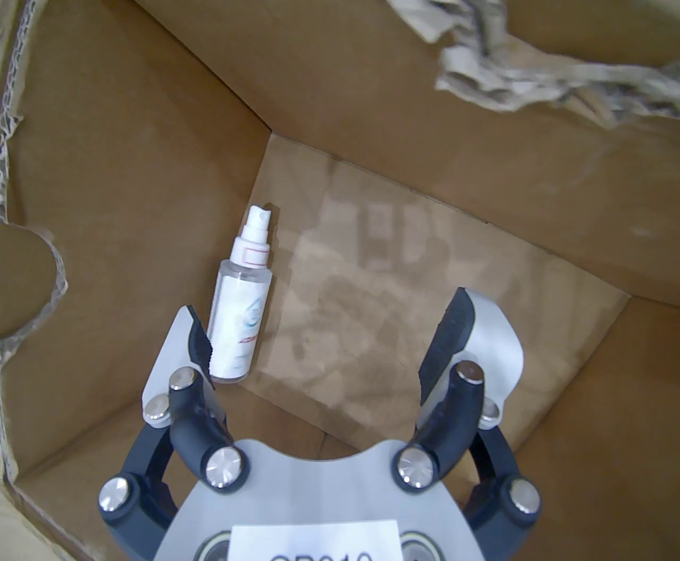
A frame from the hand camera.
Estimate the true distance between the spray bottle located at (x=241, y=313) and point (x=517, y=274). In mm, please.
About 208 millimetres apart.
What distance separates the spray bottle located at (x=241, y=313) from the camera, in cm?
Its depth is about 20.4 centimetres.
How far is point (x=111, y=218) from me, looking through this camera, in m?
0.121 metres.
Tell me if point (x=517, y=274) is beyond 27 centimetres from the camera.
no
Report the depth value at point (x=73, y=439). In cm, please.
Maybe 14.5 centimetres.
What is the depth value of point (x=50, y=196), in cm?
The camera is 9.4 centimetres from point (x=50, y=196).
